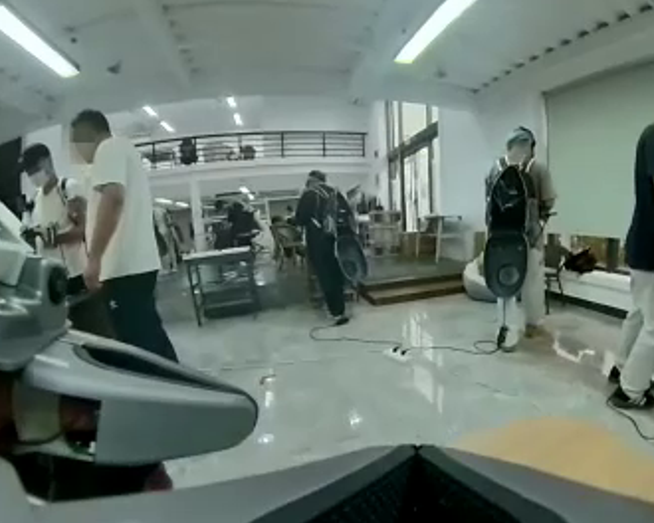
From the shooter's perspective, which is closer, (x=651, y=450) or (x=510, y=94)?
(x=651, y=450)

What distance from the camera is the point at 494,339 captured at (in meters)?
1.984

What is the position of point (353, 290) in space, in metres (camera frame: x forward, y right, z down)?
(3.768, 0.325, 0.357)

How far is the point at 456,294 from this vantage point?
340.6 cm

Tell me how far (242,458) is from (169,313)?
114.60 inches

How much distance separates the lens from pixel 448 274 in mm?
3674

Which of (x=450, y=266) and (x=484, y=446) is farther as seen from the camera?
(x=450, y=266)

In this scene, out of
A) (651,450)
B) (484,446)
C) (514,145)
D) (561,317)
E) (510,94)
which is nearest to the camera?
(484,446)

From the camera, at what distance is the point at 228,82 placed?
11.299ft

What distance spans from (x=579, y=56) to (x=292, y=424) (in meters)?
3.923

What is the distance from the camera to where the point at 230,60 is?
10.337ft

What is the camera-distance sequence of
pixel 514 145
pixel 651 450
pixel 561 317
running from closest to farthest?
1. pixel 651 450
2. pixel 514 145
3. pixel 561 317

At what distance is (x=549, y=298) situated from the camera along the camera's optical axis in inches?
107.47

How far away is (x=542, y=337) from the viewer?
6.096 feet

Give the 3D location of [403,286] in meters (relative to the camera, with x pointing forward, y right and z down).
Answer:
(3.635, 0.934, 0.300)

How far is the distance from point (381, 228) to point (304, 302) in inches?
94.89

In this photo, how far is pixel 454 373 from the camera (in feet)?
5.299

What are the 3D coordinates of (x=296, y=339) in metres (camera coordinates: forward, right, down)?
(2.586, -0.280, 0.664)

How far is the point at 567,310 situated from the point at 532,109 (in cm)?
241.5

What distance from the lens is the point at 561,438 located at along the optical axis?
44.7 centimetres

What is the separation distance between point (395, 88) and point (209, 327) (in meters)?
3.639

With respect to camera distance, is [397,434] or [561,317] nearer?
[397,434]
